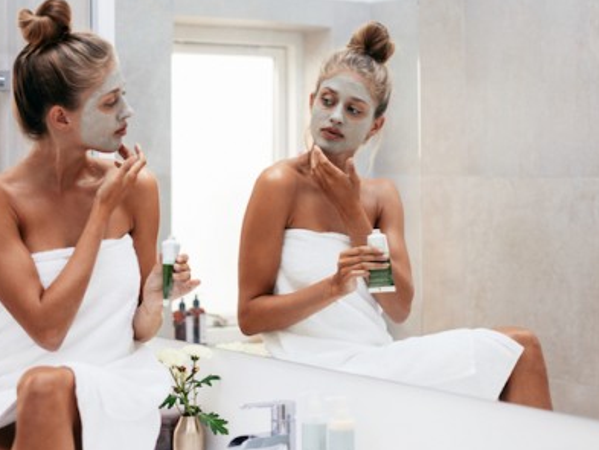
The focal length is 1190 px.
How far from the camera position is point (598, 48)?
1562mm

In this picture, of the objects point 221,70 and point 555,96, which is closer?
point 555,96

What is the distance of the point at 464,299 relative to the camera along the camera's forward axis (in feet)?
5.89

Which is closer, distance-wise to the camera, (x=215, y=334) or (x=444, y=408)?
(x=444, y=408)

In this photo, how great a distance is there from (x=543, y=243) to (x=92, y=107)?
3.11 ft

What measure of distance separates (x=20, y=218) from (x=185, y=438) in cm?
54

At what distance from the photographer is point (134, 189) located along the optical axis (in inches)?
91.3

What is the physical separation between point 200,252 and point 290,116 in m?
0.40

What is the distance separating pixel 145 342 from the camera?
2327 millimetres

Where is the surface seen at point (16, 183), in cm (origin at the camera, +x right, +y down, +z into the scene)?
(-53, -8, 221)

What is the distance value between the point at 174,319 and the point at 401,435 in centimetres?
71

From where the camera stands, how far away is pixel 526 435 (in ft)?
5.62

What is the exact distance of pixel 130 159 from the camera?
2.27 m

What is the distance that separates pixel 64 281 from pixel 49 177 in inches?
9.3

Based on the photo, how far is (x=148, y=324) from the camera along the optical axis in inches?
89.7

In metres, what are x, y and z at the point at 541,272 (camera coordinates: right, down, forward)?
(0.34, 0.07, 1.66)

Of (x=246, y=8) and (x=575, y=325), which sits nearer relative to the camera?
(x=575, y=325)

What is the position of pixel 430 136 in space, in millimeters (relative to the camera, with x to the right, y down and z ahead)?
(200, -135, 1819)

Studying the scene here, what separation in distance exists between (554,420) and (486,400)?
0.14m

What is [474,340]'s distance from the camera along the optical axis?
179 centimetres

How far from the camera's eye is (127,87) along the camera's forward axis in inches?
96.1
